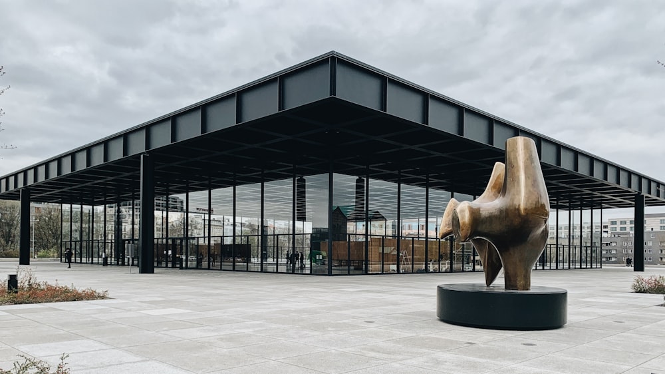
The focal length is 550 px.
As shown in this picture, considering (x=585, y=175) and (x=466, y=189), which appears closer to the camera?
(x=585, y=175)

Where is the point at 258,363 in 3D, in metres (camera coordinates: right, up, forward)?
(-0.98, -2.34, 7.24)

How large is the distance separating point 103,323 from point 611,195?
154ft

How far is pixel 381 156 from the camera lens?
30.4 meters

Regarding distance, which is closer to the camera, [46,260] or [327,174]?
[327,174]

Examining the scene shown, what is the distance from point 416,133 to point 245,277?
1118cm

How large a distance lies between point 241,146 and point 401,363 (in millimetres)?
22219

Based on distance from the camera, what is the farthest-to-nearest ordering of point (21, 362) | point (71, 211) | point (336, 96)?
point (71, 211), point (336, 96), point (21, 362)

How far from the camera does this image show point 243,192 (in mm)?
37188

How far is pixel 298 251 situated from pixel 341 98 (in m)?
14.4

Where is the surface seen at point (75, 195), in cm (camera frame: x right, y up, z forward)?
(-2463, -80, 5228)

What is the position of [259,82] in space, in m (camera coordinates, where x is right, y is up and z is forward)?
(-2.88, 4.12, 21.59)

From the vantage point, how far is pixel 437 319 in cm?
1175

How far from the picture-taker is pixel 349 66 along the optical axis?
766 inches

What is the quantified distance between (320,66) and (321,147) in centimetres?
944

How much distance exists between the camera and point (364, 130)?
24.5 metres

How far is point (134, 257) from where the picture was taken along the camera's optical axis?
47.3m

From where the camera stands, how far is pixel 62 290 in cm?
1599

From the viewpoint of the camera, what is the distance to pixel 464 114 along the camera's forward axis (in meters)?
24.7

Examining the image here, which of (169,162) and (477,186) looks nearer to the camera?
(169,162)

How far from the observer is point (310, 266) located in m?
30.5

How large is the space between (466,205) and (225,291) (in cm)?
1049

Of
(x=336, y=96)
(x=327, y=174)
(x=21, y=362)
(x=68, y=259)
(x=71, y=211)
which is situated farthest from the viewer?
(x=71, y=211)
